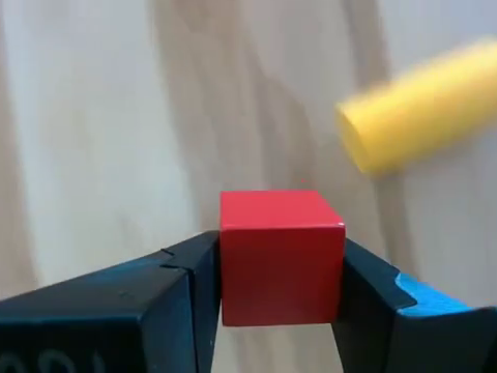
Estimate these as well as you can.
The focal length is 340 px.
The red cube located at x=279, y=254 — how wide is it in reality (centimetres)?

3.0 centimetres, roughly.

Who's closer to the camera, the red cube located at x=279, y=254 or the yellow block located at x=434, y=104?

The red cube is closer.

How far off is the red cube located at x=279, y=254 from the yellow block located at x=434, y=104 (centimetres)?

I get 8.9 centimetres.

